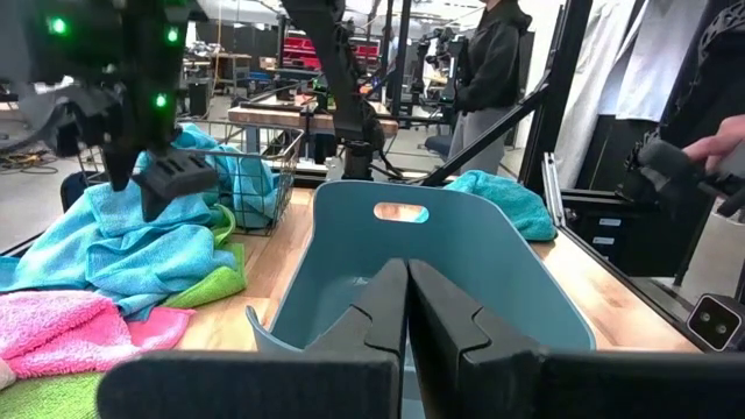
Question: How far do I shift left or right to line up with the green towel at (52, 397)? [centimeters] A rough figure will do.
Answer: left 21

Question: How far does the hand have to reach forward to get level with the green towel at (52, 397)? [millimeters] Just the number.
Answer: 80

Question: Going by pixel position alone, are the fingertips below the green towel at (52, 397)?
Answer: no

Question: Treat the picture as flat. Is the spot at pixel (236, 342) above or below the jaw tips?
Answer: below

